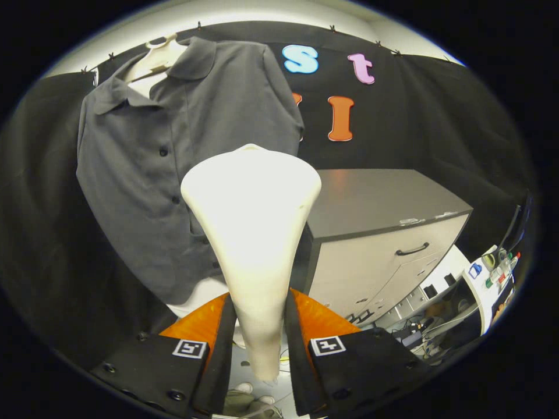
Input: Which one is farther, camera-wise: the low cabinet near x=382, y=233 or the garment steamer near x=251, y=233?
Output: low cabinet
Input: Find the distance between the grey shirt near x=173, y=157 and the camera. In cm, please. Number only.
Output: 26.8
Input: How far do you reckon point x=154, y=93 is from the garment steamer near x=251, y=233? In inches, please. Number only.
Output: 11.8
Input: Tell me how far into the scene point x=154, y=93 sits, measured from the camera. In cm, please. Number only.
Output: 19.5
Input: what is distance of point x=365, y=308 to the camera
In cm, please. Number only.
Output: 64.8
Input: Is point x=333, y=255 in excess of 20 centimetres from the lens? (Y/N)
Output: Y
